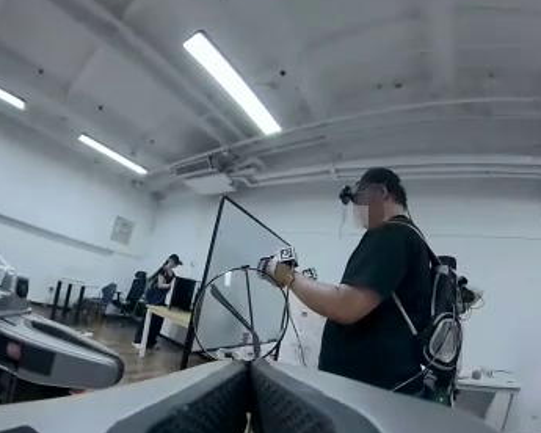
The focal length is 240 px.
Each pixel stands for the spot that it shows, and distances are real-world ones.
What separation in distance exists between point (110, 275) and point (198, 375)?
589.1 centimetres

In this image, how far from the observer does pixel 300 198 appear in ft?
12.463

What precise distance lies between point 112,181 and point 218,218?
15.739ft

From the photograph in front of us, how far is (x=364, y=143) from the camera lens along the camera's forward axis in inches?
129.56

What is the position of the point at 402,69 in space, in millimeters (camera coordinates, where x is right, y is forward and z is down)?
(1659, 2614, -1859)

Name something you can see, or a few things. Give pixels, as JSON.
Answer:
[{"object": "round lens", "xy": [242, 314]}]

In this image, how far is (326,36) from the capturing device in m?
2.424

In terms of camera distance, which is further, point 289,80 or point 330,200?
point 330,200

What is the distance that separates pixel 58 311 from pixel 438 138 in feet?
22.530

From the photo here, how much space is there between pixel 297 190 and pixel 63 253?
474.6cm

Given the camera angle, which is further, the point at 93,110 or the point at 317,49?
the point at 93,110

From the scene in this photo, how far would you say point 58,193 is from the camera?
3.819 m

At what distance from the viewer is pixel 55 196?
12.332ft

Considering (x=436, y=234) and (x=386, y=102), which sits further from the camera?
(x=386, y=102)

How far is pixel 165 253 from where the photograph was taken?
493.7 centimetres

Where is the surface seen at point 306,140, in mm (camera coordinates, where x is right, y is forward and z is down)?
(547, 3544, -1148)

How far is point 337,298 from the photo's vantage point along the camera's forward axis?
72.6cm

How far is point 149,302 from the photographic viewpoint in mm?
3512
